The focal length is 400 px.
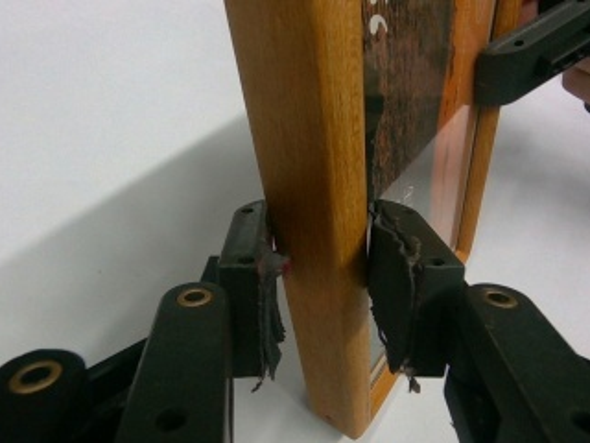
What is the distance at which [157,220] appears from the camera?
195 millimetres

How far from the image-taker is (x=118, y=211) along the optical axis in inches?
7.58

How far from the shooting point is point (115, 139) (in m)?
0.22

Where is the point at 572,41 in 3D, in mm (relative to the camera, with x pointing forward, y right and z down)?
(142, 98, -63)

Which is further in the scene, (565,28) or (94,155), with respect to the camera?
(94,155)

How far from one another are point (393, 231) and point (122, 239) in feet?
0.47

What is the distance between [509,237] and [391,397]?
134 millimetres

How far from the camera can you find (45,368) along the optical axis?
2.28 inches

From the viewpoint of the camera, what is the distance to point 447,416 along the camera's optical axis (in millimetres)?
175

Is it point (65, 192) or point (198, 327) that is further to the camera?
point (65, 192)

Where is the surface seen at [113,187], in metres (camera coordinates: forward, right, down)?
(0.200, -0.092, -0.017)

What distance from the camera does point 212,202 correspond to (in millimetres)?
209

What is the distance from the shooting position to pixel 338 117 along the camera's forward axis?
7.1 cm

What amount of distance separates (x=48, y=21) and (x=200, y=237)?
19.5cm

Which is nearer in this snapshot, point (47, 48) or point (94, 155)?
point (94, 155)

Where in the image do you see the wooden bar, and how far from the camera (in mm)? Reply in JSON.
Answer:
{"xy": [310, 185], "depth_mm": 79}

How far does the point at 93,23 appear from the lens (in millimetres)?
270
